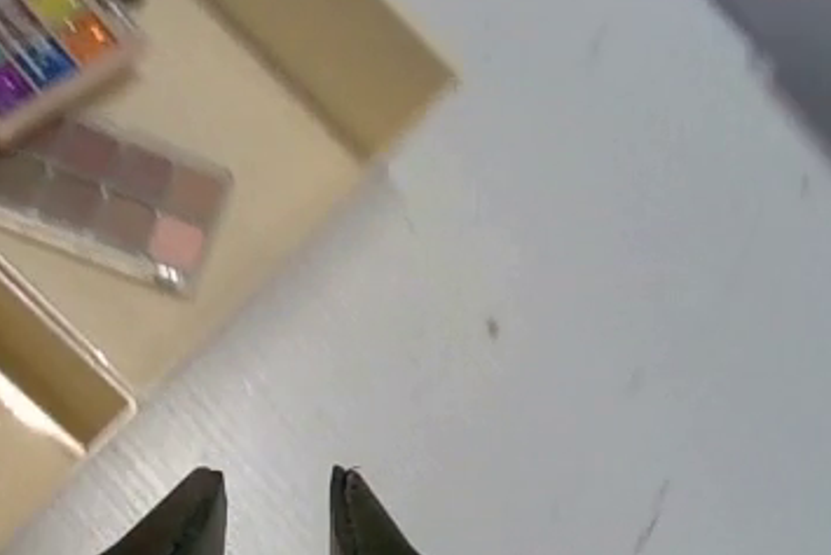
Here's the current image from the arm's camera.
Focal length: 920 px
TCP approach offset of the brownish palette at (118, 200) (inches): 7.5
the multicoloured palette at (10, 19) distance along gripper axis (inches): 9.2
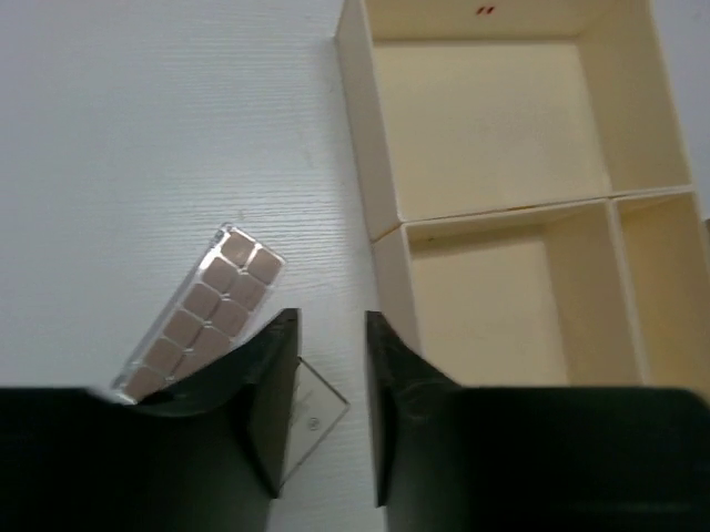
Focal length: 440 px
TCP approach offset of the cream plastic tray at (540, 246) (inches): 6.1
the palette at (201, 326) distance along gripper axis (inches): 2.9
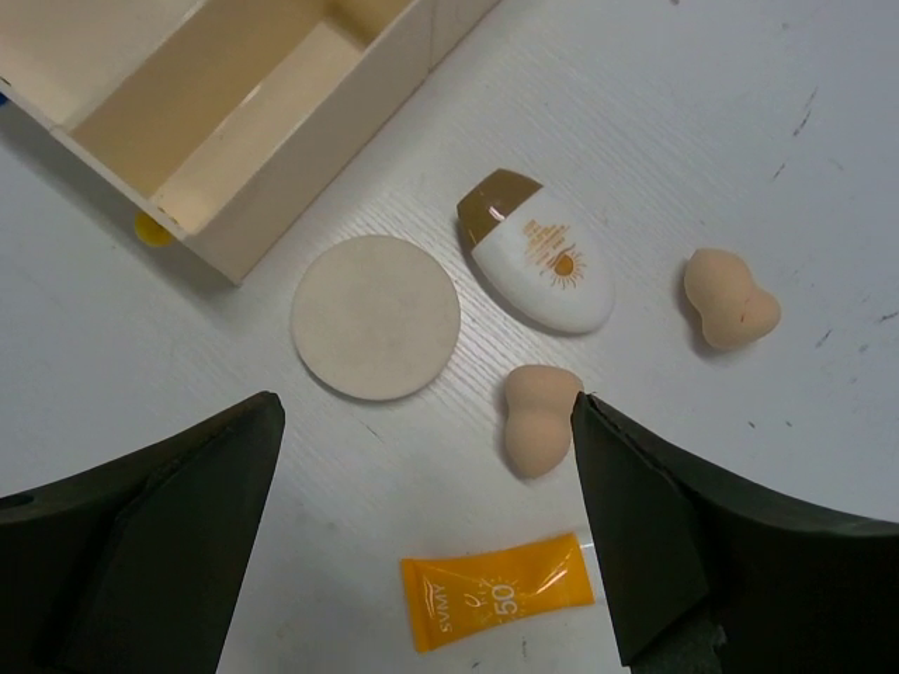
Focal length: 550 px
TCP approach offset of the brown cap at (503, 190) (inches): 6.6
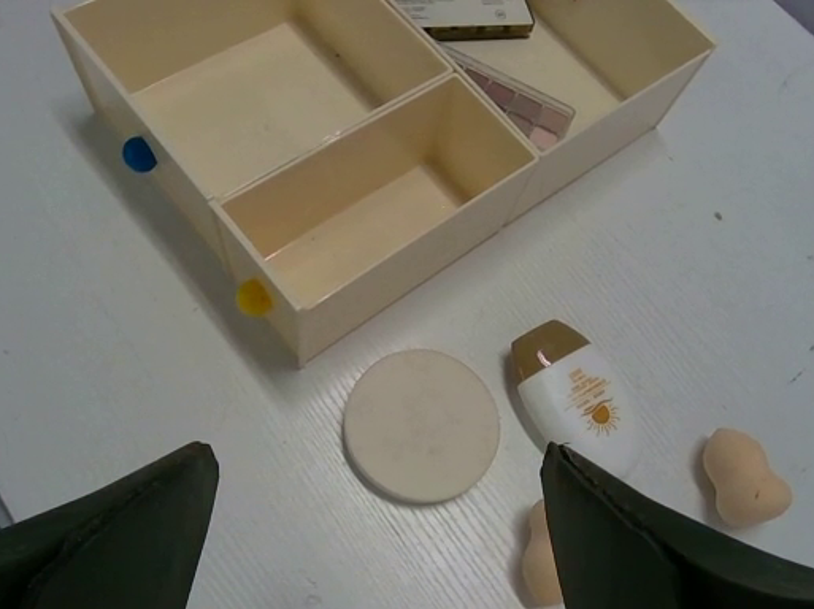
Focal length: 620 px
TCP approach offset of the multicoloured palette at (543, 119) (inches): 13.5
